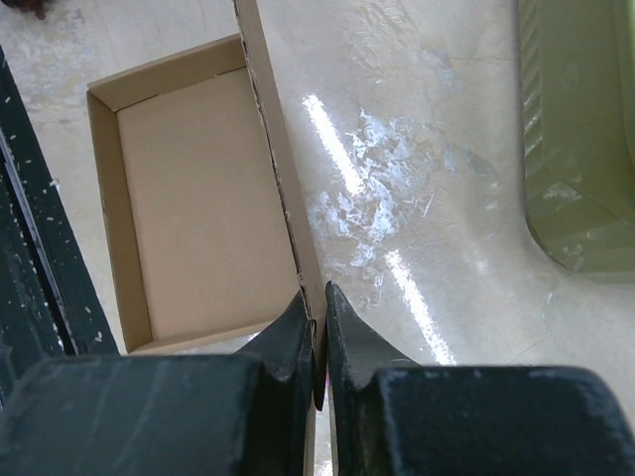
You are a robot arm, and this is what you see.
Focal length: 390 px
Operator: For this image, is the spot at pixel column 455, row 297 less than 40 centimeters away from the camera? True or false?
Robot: true
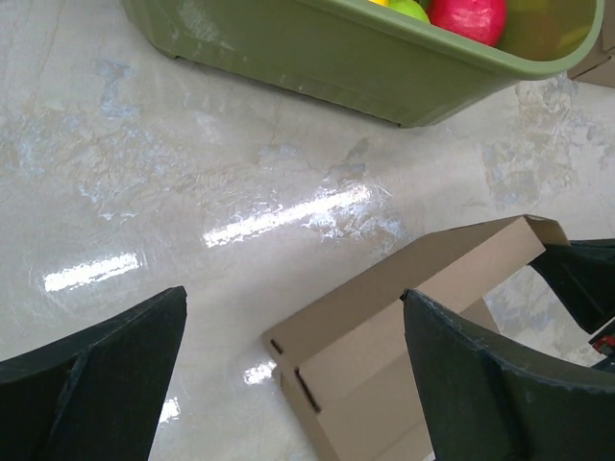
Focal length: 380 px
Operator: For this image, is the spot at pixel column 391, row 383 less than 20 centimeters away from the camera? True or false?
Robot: false
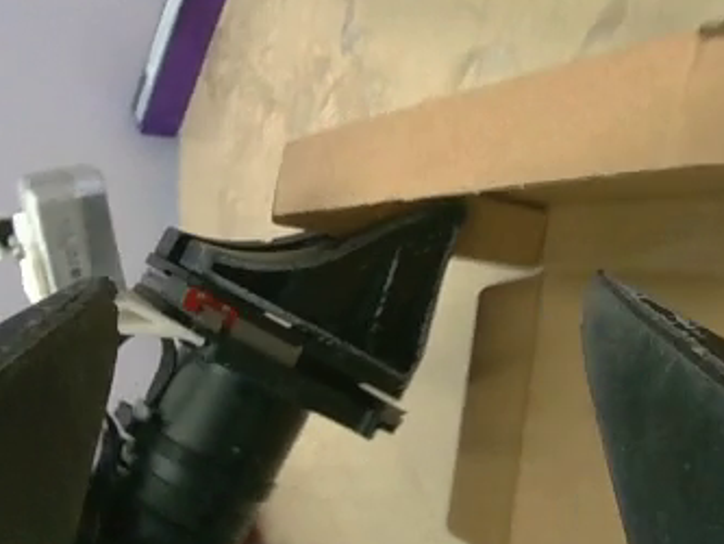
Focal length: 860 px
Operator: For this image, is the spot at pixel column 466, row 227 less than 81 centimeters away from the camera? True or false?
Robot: true
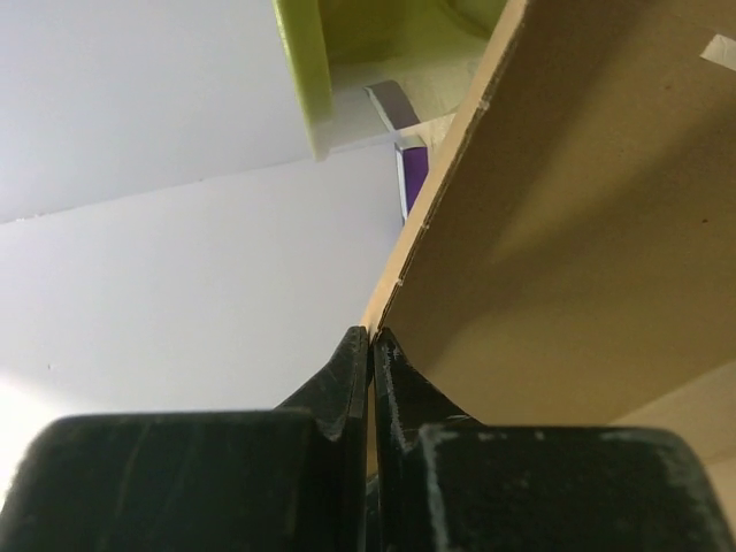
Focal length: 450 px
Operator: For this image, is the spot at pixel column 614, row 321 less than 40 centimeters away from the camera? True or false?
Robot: true
